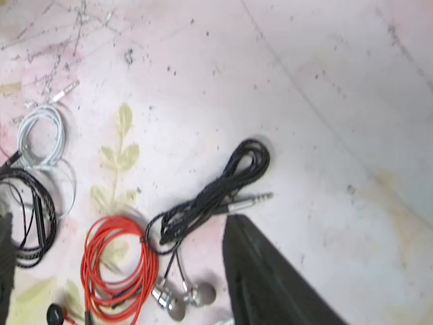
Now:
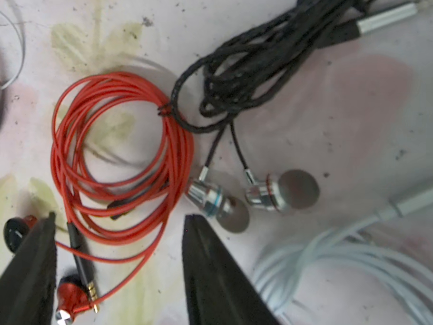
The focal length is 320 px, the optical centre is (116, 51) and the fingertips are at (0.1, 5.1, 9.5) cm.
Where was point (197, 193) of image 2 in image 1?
[157, 294]
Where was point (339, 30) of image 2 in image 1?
[219, 208]
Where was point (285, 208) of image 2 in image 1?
[200, 305]
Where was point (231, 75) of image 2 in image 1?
[175, 224]
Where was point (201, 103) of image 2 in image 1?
[161, 238]
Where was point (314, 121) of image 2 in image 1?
[217, 255]
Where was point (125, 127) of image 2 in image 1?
[123, 250]
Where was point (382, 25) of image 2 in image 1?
[238, 208]
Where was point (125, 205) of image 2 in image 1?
[118, 299]
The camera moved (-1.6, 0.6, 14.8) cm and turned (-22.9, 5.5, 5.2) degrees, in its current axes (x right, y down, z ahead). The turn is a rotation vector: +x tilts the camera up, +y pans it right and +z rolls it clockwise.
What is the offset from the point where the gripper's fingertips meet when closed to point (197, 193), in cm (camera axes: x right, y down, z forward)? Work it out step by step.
Same point in image 1: (157, 294)
Lens distortion: small, but non-square pixels can throw off triangulation
Depth by eye ≈ 12.2 cm
Right of the camera ≈ 3.1 cm
Down from the camera ≈ 5.0 cm
From the fingertips = (right, down, depth) - fingertips = (3.1, 5.0, 12.2) - (0.1, 5.1, 9.5) = (3.0, -0.1, 2.7) cm
Would closing now pinch that exact spot? no
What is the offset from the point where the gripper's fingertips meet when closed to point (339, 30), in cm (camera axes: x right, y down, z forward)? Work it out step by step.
Same point in image 1: (219, 208)
Lens distortion: small
Corrected for the turn = (219, 208) rotated by (22.9, -5.5, -5.2) degrees = (184, 60)
Disparity in x = 184 - 339 = -155 px
Pixels from centre = 184 - 116 = 68 px
Depth = (focal length · move right - pixels from centre · move ahead) / disparity = (320 · (-1.6) - 68 · 14.8) / (-155) = (-512 - 1006.4) / (-155) = -1518.4 / (-155) = 9.8 cm
Right of the camera = (x - centre x) · depth / focal length = (339 - 116) · 9.8 / 320 = 6.8 cm
Down from the camera = (y - centre y) · depth / focal length = (30 - 51) · 9.8 / 320 = -0.6 cm
From the fingertips = (right, down, depth) - fingertips = (6.8, -0.6, 9.8) - (0.1, 5.1, 9.5) = (6.7, -5.7, 0.3) cm
Would closing now pinch that exact spot? no
